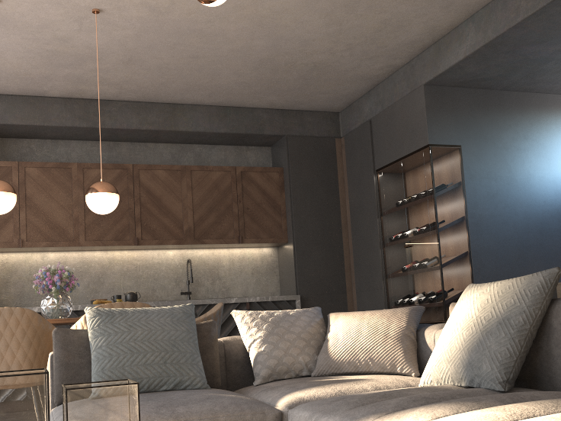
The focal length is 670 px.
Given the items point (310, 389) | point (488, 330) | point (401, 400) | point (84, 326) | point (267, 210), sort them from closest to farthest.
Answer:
point (401, 400)
point (488, 330)
point (310, 389)
point (84, 326)
point (267, 210)

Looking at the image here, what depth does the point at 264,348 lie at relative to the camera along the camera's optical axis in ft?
10.7

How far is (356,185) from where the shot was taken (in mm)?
7484

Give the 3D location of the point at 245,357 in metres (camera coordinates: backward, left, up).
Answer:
(-3.42, 0.18, -0.75)

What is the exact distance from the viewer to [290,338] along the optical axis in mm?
3332

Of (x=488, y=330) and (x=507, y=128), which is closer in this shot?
(x=488, y=330)

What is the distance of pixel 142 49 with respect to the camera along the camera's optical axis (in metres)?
5.83

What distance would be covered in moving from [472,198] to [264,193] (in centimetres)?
234

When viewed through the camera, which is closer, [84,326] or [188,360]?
[188,360]

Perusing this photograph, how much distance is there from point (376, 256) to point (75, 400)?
19.3 feet

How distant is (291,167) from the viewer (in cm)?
756

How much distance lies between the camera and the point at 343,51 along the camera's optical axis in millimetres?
6187

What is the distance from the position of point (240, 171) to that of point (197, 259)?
1.09 m

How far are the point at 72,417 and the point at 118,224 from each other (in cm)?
574

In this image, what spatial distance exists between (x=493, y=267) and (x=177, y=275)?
3321mm

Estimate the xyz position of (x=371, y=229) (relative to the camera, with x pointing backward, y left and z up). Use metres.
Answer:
(-7.15, -0.96, -0.21)

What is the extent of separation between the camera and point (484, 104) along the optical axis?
6.51m

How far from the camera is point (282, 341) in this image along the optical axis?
3306 millimetres

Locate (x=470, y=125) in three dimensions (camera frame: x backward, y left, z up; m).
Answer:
(-6.41, -1.78, 0.79)

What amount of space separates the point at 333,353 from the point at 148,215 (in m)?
4.21

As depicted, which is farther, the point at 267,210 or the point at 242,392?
the point at 267,210

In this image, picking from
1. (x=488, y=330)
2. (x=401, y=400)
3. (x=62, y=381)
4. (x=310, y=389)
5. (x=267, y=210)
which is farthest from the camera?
(x=267, y=210)

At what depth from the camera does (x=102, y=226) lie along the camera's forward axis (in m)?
6.86
